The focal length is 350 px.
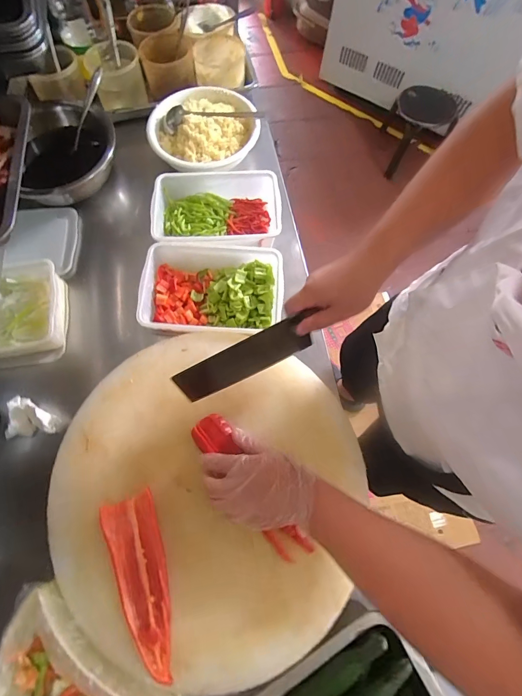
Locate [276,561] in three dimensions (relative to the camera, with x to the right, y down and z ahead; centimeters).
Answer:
(1.7, 29.1, 52.5)

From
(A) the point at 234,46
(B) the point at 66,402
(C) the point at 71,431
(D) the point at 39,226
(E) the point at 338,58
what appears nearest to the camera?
(C) the point at 71,431

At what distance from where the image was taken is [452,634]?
12.56 inches

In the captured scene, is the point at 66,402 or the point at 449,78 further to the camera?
the point at 449,78

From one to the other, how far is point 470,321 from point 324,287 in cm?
18.6

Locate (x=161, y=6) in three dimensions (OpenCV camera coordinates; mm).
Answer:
(-264, -906, 792)

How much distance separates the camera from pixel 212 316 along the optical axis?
26.44 inches

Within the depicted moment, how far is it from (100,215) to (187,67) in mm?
438

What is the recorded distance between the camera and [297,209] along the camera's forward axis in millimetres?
1916

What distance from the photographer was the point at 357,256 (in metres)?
0.44

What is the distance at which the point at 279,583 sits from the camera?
0.51 m

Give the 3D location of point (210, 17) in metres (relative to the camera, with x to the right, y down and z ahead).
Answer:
(-0.142, -0.913, 0.836)

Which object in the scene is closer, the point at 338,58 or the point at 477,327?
the point at 477,327

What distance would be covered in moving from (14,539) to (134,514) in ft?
0.82

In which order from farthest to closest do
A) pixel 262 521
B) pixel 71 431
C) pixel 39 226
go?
pixel 39 226 > pixel 71 431 > pixel 262 521

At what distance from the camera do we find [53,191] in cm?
64.6

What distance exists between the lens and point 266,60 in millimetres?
1972

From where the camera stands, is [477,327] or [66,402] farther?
[66,402]

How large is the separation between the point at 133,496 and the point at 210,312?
336 millimetres

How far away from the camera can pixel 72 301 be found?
69.2 centimetres

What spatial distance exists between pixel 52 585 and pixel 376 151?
220.8cm

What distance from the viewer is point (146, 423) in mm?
558

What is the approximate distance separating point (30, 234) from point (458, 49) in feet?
6.46
